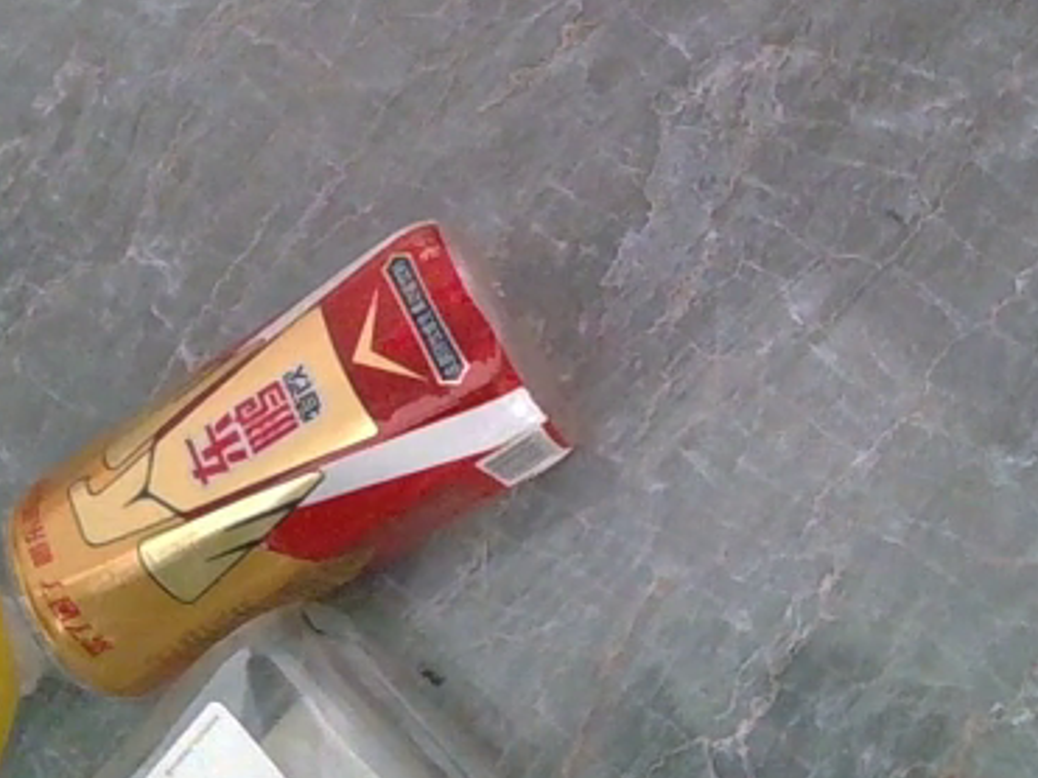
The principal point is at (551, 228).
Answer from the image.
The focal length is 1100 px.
pos of the red-and-gold labelled bottle relative to cam, x right, y down, z forward, in inches (-1.8, 1.8, 10.4)
